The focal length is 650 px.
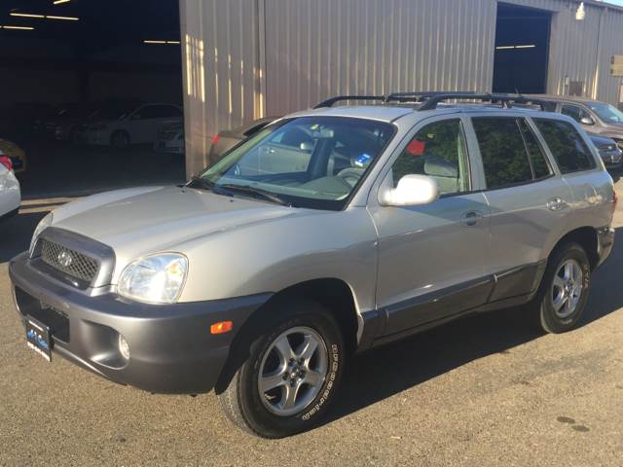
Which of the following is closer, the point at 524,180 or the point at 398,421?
the point at 398,421

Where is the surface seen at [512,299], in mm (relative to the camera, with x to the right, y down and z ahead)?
(1440, 471, 4672)

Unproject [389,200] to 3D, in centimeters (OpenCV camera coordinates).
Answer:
(45, -19, 371)

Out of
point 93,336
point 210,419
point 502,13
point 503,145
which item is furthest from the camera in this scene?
point 502,13

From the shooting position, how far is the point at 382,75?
14695mm

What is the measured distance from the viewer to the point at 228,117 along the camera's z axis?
12.2m

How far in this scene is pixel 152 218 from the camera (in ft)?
11.5

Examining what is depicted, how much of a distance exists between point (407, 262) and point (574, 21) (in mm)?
19194

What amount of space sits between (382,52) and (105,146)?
10150 mm

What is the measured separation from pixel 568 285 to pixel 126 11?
21858mm

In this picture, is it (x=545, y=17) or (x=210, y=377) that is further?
(x=545, y=17)

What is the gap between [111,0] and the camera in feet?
69.2

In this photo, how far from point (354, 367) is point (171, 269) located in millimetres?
1847

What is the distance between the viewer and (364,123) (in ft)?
13.8

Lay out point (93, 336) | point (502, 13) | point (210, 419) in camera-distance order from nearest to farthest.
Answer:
point (93, 336), point (210, 419), point (502, 13)

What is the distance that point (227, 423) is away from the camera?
11.8 ft

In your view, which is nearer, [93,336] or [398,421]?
[93,336]

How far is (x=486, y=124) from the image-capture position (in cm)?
452

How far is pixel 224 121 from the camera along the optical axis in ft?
39.7

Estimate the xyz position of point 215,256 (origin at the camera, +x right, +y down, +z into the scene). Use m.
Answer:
(-0.45, 0.11, 3.08)

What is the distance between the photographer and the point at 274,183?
4145mm

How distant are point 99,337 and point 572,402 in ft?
9.17

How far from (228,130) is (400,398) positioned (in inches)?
306
